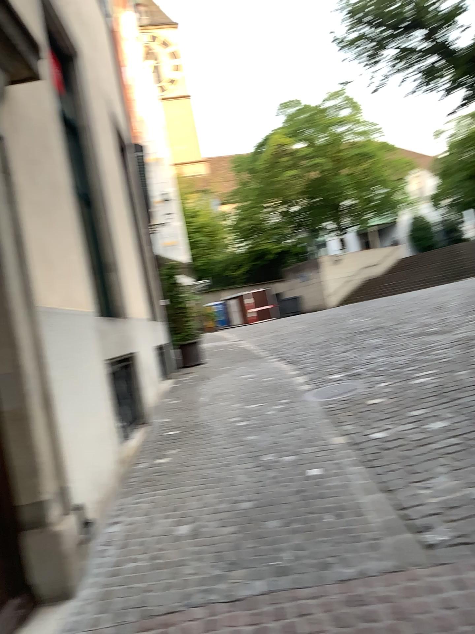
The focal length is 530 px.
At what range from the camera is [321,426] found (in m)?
4.83

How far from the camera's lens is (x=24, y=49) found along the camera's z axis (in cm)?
308

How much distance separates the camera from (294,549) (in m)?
2.77

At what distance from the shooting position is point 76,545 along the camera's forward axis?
9.21ft

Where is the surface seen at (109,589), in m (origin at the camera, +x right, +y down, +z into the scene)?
(-0.67, 1.41, 2.73)

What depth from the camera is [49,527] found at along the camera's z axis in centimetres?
272

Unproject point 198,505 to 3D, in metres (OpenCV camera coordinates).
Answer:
(-0.27, 1.28, 3.57)

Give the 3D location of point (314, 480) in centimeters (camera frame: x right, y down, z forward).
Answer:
(52, 113, 362)

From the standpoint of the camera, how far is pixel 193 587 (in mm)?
2607

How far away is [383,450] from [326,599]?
5.82 ft

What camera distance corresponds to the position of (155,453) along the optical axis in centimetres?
499

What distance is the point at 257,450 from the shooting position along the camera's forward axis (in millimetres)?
4469

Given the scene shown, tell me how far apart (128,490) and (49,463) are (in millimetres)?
1407

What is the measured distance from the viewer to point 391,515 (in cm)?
294

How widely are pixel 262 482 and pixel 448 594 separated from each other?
5.61 feet
